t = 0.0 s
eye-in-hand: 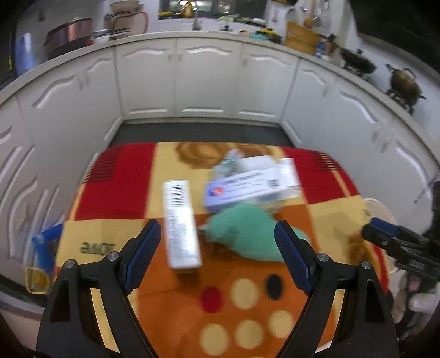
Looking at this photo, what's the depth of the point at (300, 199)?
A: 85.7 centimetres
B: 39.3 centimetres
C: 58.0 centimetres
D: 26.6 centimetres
D
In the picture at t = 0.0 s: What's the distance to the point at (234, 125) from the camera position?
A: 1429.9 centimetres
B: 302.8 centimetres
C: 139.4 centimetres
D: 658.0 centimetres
C
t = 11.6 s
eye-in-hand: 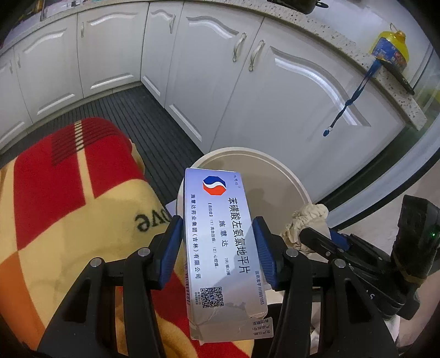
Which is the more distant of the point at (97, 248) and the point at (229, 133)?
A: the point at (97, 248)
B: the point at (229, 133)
B
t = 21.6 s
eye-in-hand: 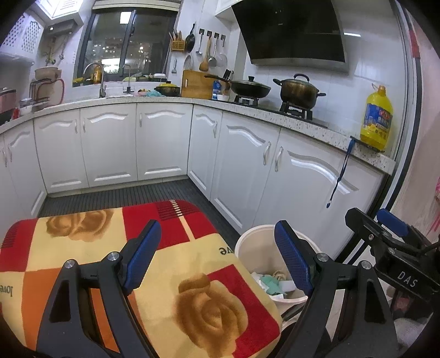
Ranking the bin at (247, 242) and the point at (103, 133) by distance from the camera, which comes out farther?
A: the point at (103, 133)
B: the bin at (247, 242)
A
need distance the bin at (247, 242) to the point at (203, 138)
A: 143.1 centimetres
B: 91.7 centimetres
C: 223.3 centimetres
B
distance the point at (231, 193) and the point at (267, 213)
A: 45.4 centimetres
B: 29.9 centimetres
B
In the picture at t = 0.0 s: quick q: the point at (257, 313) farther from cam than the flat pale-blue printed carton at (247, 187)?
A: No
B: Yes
A
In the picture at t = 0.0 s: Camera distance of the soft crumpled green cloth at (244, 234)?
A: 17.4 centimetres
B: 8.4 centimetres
A
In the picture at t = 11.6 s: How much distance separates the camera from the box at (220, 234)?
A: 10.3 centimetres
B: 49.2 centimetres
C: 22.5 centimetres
A
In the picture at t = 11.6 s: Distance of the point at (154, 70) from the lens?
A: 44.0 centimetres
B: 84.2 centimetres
B
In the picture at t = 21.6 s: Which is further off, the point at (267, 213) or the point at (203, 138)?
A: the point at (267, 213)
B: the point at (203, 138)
B
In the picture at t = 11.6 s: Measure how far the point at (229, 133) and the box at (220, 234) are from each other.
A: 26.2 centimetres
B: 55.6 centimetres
B
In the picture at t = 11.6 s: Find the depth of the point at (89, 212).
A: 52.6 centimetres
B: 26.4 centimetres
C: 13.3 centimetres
C
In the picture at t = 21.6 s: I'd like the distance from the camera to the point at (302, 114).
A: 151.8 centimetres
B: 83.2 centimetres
B
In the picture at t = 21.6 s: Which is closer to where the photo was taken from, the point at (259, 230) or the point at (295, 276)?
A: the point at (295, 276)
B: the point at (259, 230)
A
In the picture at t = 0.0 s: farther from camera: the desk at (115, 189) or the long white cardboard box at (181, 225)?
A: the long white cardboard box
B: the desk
B
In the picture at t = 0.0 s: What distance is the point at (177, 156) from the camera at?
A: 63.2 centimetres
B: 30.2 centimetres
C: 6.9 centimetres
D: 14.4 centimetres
B
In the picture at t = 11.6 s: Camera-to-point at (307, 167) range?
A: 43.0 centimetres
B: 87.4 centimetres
A
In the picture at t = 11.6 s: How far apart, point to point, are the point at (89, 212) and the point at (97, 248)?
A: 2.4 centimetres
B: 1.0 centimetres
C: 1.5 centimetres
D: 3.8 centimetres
D
